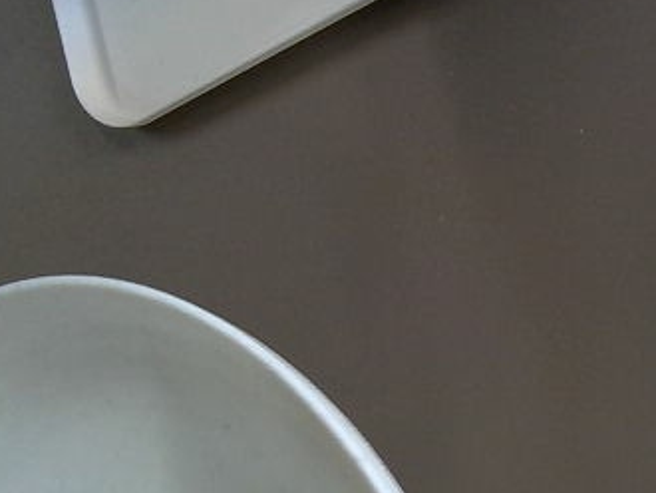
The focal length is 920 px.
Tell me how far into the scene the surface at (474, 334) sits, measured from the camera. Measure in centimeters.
35 centimeters
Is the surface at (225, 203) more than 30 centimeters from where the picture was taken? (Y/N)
Y
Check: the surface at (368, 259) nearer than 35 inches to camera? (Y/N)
Y
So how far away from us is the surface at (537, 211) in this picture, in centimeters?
34 centimeters
